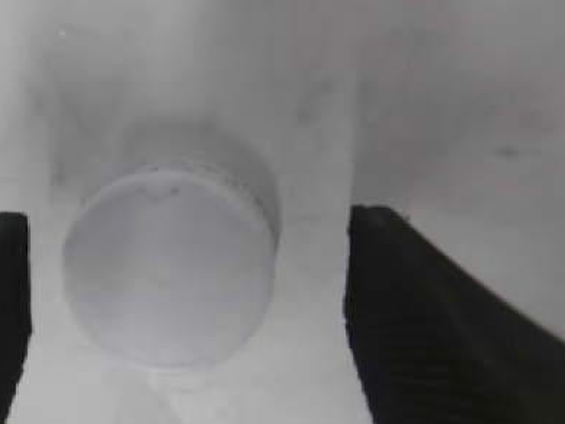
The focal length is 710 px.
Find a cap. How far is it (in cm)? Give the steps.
Pixel: (170, 262)
Edges: (63, 266), (273, 266)
Apparent size = 273 − 63 = 210 px
Physical size ≈ 4.1 cm
Distance = focal length × physical size / apparent size = 710 × 4.1 / 210 = 13.9 cm
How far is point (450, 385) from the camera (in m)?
0.079
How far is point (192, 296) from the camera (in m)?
0.139
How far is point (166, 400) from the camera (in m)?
0.143
